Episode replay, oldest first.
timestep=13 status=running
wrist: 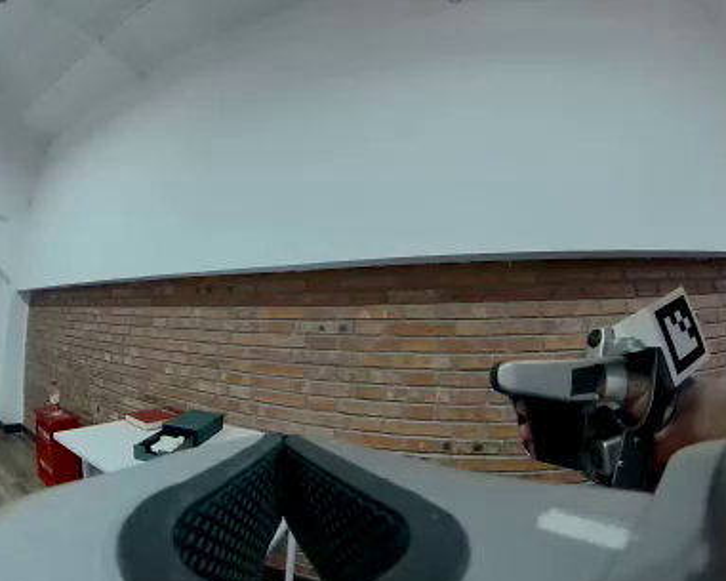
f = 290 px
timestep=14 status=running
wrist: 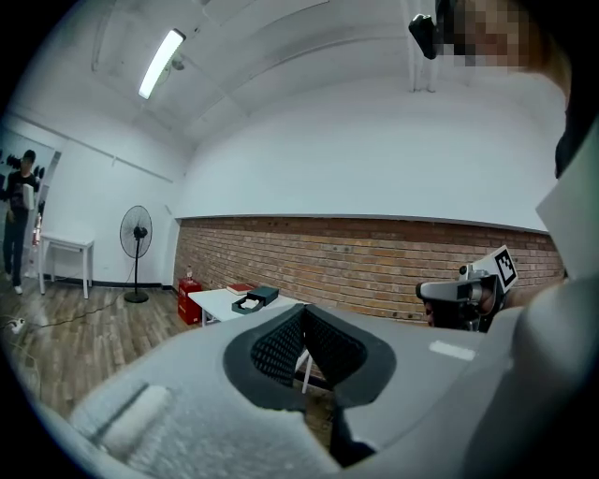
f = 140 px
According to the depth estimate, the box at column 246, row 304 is 78 cm from the camera.
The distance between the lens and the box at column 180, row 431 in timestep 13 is 79 cm.
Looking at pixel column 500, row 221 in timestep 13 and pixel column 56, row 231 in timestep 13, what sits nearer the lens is pixel column 500, row 221 in timestep 13.
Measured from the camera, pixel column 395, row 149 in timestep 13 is 105 cm away.
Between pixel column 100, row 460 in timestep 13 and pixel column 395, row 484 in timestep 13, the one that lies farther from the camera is pixel column 100, row 460 in timestep 13.
